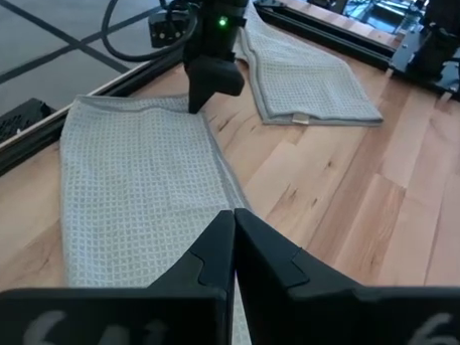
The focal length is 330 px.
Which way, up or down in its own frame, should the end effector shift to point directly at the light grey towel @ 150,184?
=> It's down in the gripper's frame.
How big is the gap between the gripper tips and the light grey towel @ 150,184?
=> Close to 0.290 meters.
